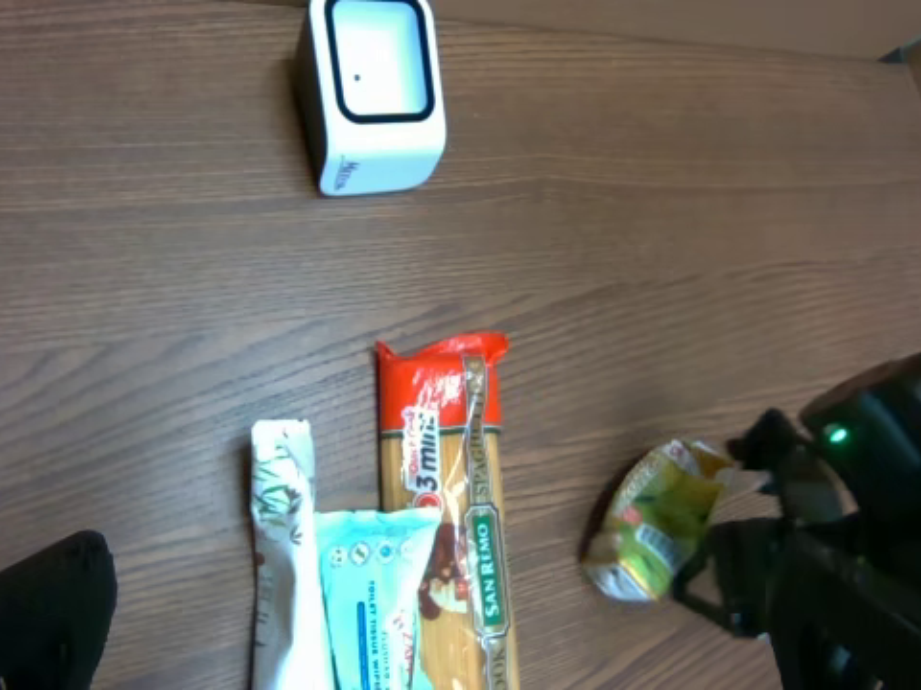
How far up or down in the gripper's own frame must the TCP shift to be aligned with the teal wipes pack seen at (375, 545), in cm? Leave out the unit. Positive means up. -20.1
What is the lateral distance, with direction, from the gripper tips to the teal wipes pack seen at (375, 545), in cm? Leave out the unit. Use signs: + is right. -3.3
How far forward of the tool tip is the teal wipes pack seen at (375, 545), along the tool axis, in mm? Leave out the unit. 214
